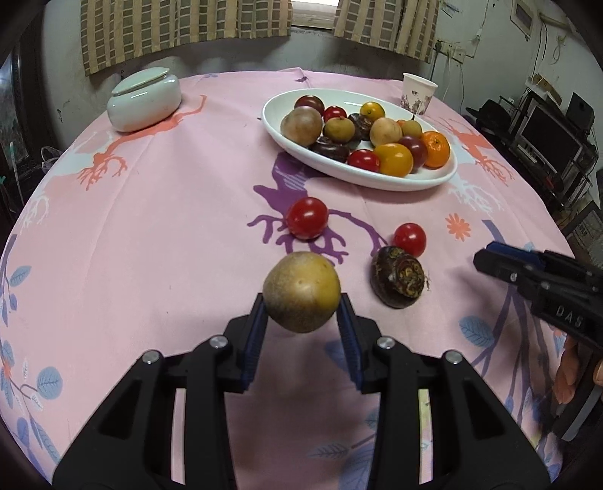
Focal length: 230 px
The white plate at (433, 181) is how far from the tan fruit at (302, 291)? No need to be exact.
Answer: 17 centimetres
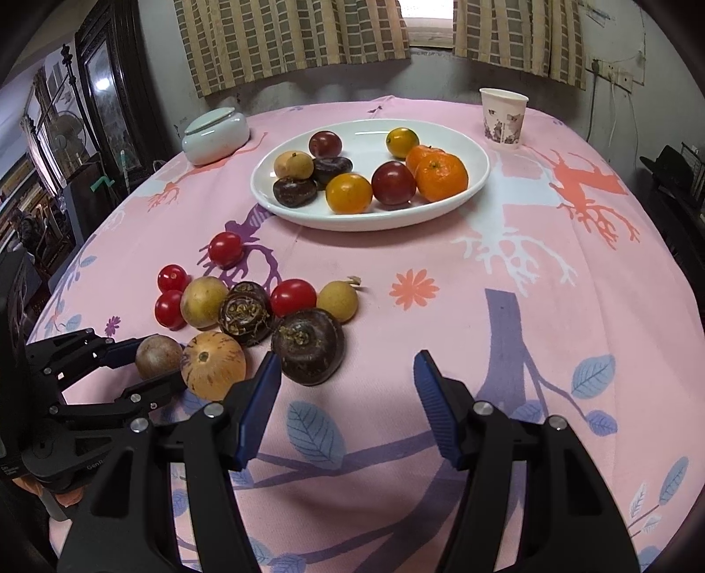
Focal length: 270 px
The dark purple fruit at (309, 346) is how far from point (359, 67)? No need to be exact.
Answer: 105 centimetres
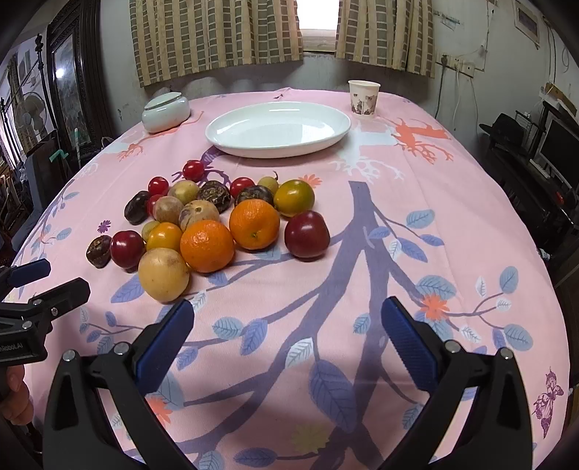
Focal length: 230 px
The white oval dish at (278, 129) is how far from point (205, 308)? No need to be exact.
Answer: 35 centimetres
